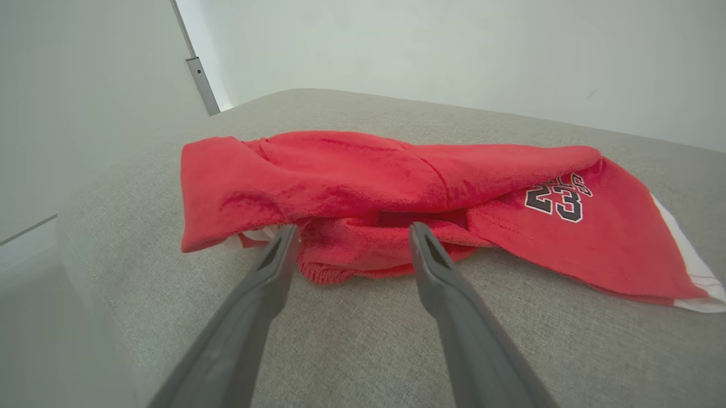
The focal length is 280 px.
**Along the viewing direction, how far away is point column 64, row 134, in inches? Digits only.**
28.7

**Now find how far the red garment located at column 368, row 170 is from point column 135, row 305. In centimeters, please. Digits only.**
19.1

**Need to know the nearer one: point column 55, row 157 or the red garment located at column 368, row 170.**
red garment located at column 368, row 170

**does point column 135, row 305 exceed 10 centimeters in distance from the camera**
yes

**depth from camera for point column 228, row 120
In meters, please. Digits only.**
0.462

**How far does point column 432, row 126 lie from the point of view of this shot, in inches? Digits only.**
12.9

